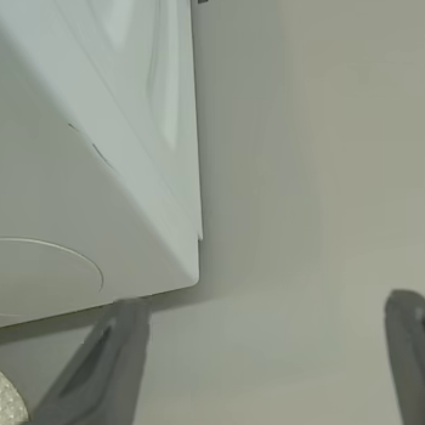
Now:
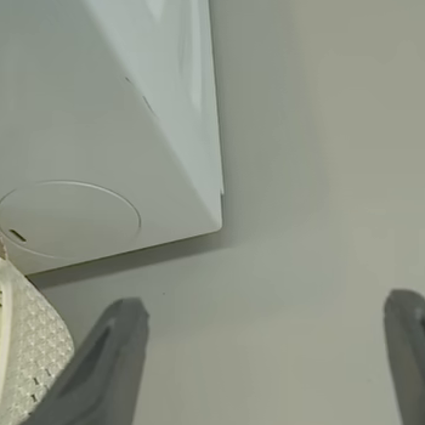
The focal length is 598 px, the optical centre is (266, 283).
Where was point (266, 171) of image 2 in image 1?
[250, 212]
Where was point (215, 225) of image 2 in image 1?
[190, 278]
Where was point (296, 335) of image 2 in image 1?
[283, 407]
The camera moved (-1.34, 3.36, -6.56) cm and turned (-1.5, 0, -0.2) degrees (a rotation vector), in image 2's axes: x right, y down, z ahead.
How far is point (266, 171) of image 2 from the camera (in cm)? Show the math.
Match in image 1: (250, 212)
Lens distortion: small
Corrected for the turn = (250, 212) rotated by (1.5, 0, 0.2) degrees = (250, 196)
Shift in y = 196 - 171 = 25 px
Pixels from centre = 196 - 283 = -87 px
Depth = (focal length * move down - pixels from centre * move ahead) / shift = (598 * 3.36 - (-87) * (-6.56)) / 25 = (2009.28 - 570.72) / 25 = 1438.56 / 25 = 57.5 cm
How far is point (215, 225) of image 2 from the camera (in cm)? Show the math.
Match in image 1: (190, 278)
Lens distortion: small
Corrected for the turn = (190, 278) rotated by (1.5, 0, 0.2) degrees = (190, 262)
Shift in y = 262 - 225 = 37 px
Pixels from centre = 262 - 283 = -21 px
Depth = (focal length * move down - pixels from centre * move ahead) / shift = (598 * 3.36 - (-21) * (-6.56)) / 37 = (2009.28 - 137.76) / 37 = 1871.52 / 37 = 50.6 cm
